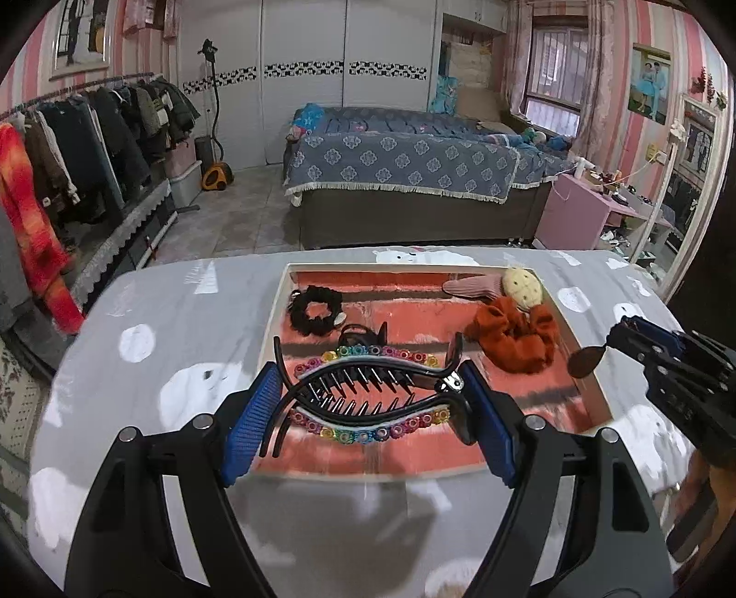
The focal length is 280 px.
How far do you reckon pixel column 417, row 298 is from pixel column 544, row 319 in metres? Use a full sentence. Answer: Between pixel column 417, row 298 and pixel column 544, row 319, the distance is 0.156m.
What's the depth to pixel column 560, row 145 in metres? Use a full sentence. Answer: The distance between the lens and pixel column 560, row 145 is 2.040m.
If I'm looking through this camera, how far away is pixel column 129, row 222 in metres? Use a full sentence. Answer: The distance between the lens and pixel column 129, row 222 is 1.326m.
Measure the straight-line distance from pixel column 560, row 145 to pixel column 129, row 222. (Unit: metres) Use a full sentence. Answer: The estimated distance from pixel column 129, row 222 to pixel column 560, row 145 is 3.659m.
